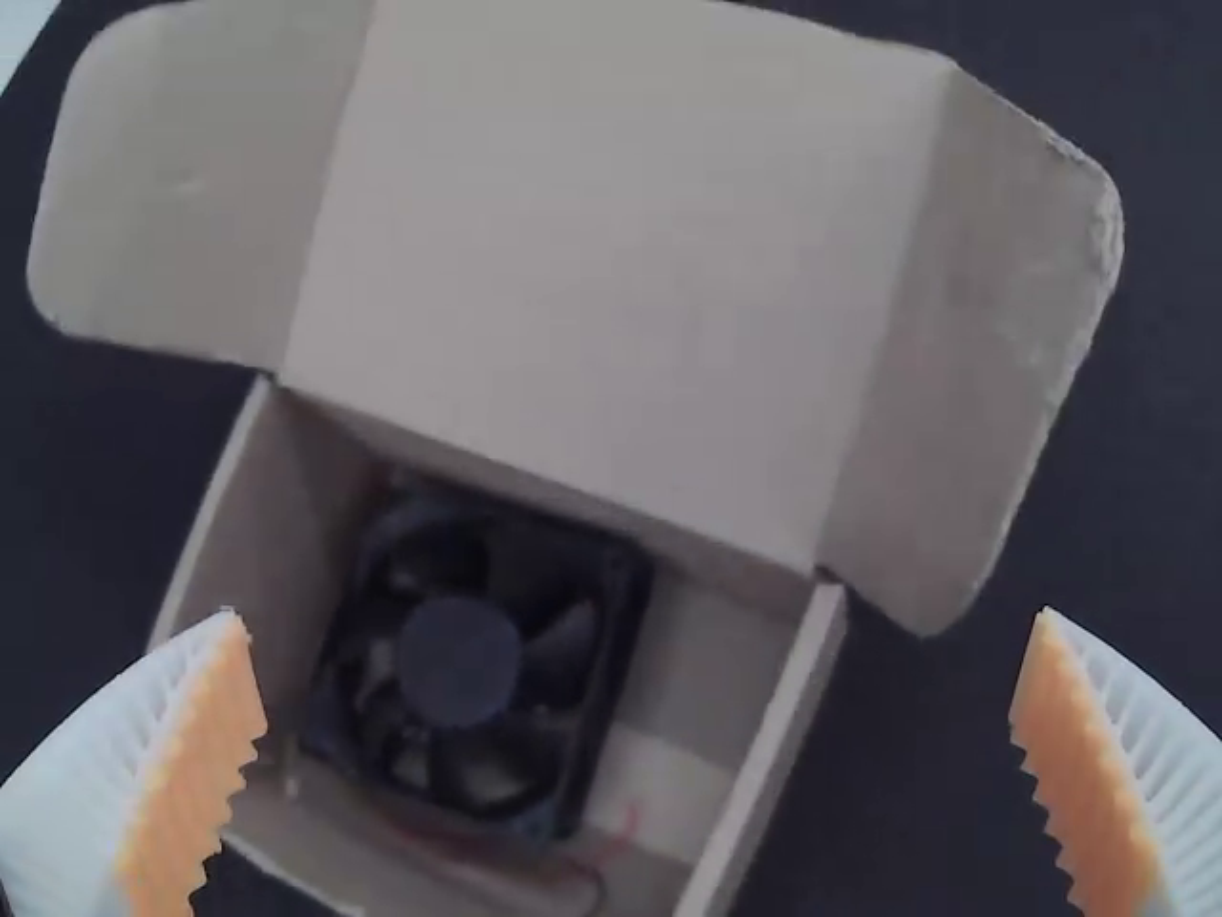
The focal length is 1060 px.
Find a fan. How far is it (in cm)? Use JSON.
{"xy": [478, 671], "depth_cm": 31.5}
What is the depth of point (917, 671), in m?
0.317
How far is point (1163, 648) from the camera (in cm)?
29.9
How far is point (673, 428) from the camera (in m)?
0.250
